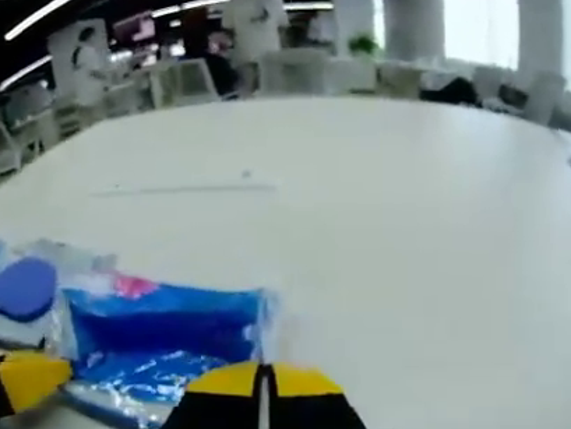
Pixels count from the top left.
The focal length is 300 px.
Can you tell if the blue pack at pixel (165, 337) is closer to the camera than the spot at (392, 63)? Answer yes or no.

Yes

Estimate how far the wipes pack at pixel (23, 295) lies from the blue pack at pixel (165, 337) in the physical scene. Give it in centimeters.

Around 17.0 centimetres

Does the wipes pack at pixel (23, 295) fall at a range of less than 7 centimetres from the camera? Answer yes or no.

No

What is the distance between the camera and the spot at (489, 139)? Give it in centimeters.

Around 51.5 centimetres

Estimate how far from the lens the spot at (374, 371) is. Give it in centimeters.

Around 14.8 centimetres

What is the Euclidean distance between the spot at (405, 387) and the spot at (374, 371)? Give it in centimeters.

Around 2.2 centimetres

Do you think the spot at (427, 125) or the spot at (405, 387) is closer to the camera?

The spot at (405, 387)

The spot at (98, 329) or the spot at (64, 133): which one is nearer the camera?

The spot at (98, 329)

